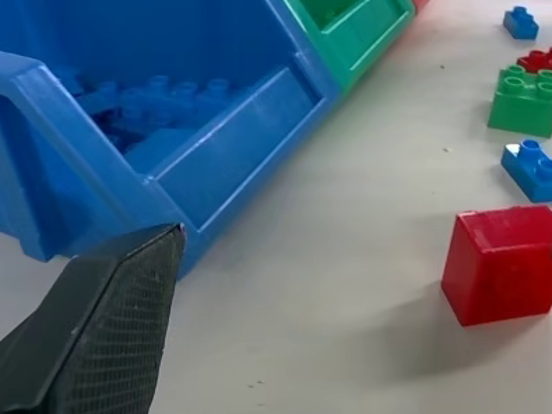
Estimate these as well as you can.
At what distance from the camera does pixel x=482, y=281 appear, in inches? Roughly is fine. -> 6 in
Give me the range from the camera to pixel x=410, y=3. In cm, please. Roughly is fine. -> 33 cm
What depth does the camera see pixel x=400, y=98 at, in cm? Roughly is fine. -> 31 cm
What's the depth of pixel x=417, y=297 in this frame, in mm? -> 188 mm
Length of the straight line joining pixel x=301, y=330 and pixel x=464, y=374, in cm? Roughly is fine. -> 5 cm
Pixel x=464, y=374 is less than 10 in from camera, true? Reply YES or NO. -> YES
